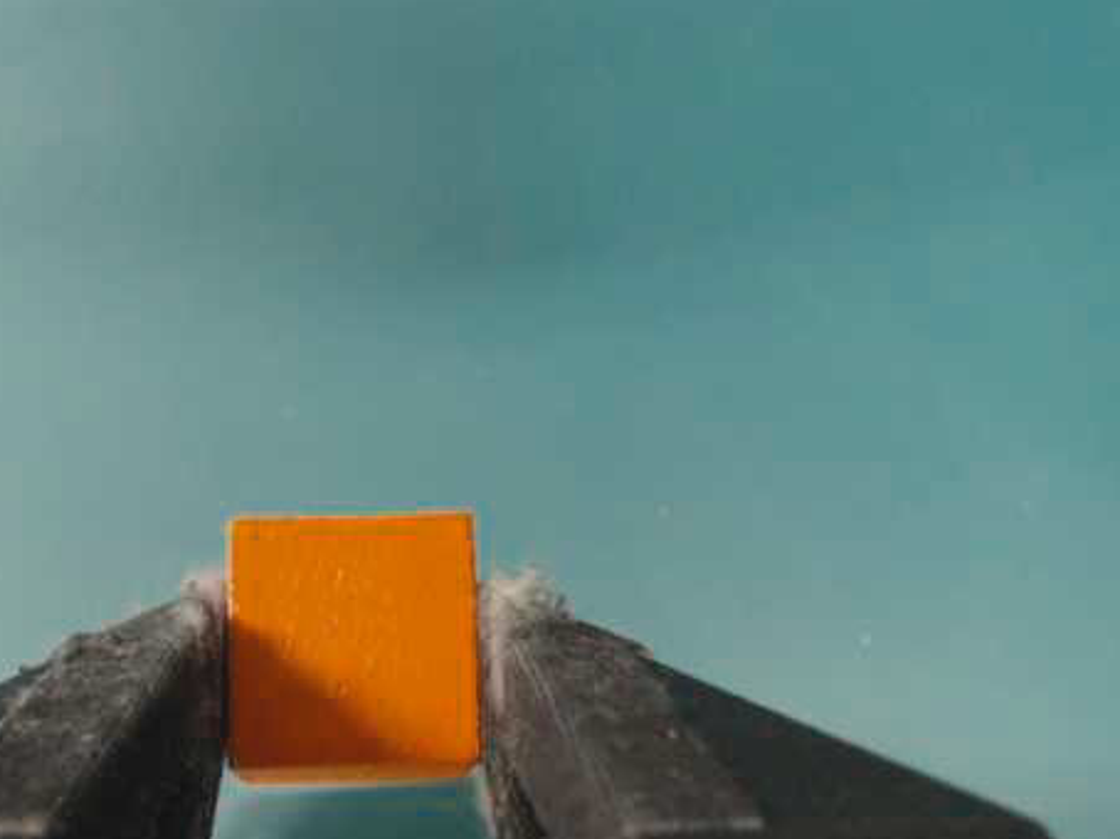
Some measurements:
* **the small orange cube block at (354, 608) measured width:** 21 mm
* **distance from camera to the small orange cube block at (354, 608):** 140 mm
